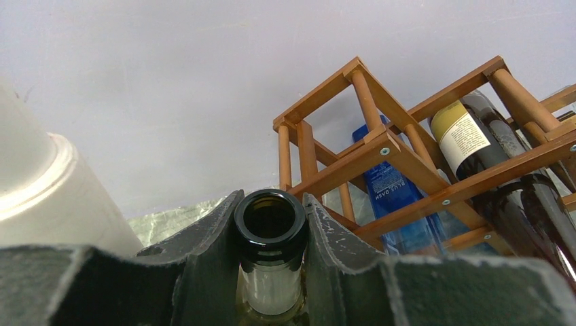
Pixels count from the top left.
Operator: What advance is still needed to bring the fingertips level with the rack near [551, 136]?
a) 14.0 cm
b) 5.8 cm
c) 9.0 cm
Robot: c
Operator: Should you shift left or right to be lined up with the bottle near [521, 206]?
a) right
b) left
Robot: a
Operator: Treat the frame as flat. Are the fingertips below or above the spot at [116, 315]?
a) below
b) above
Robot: b
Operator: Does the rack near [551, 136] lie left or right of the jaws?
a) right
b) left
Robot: a
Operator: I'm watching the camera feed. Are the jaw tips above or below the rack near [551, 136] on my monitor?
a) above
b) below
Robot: b
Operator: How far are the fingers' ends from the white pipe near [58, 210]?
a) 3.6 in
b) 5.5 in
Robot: a
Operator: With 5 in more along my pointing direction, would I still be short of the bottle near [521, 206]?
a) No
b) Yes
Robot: a
